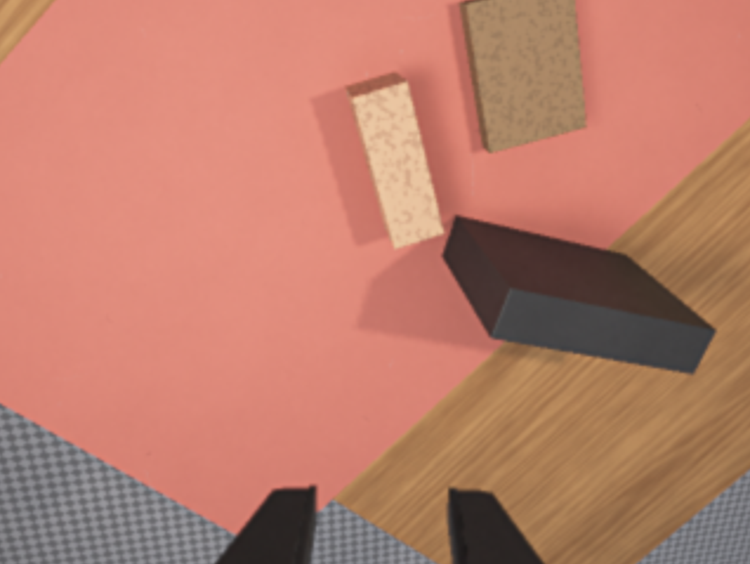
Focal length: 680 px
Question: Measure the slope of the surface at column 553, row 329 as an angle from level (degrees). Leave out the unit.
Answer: 0

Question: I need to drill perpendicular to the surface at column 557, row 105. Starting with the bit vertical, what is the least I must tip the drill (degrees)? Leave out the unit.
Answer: 0

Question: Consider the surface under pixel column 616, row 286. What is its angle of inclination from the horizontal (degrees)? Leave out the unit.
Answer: 90

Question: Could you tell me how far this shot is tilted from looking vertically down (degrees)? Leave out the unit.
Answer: 29

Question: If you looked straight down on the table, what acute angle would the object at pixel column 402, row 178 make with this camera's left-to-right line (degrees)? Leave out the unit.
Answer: 75

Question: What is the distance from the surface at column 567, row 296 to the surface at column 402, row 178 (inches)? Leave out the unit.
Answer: 4.6

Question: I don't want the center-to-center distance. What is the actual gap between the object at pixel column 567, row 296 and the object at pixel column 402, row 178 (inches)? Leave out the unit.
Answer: 0.7

